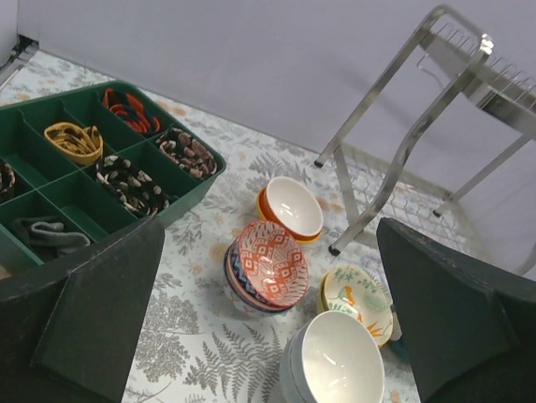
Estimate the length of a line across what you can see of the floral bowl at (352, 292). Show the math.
Real span ≈ 12.0 cm
Edge pixels: (325, 277), (392, 323)
Span in pixels = sqrt((392 - 325)^2 + (323 - 277)^2) = 81 px
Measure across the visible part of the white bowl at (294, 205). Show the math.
Real span ≈ 11.7 cm
Edge pixels: (269, 181), (319, 231)
Span in pixels = sqrt((319 - 269)^2 + (231 - 181)^2) = 71 px
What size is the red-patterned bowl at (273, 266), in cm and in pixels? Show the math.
Real span ≈ 11.5 cm
Edge pixels: (240, 234), (302, 296)
Span in pixels = sqrt((302 - 240)^2 + (296 - 234)^2) = 88 px
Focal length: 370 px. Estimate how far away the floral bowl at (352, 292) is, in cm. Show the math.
Distance from the camera = focal length * real span / span in pixels = 370 * 12.0 / 81 = 54.8 cm
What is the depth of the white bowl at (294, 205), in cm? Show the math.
Distance from the camera = focal length * real span / span in pixels = 370 * 11.7 / 71 = 61.0 cm
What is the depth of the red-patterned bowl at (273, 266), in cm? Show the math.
Distance from the camera = focal length * real span / span in pixels = 370 * 11.5 / 88 = 48.4 cm
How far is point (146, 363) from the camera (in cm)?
40.0
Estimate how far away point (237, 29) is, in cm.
72.6
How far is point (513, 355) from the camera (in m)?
0.067
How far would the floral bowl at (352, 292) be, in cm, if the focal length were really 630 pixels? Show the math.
Distance from the camera = focal length * real span / span in pixels = 630 * 12.0 / 81 = 93.3 cm
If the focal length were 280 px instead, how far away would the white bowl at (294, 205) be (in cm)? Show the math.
Distance from the camera = focal length * real span / span in pixels = 280 * 11.7 / 71 = 46.1 cm
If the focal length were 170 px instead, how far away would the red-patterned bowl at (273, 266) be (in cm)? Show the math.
Distance from the camera = focal length * real span / span in pixels = 170 * 11.5 / 88 = 22.2 cm
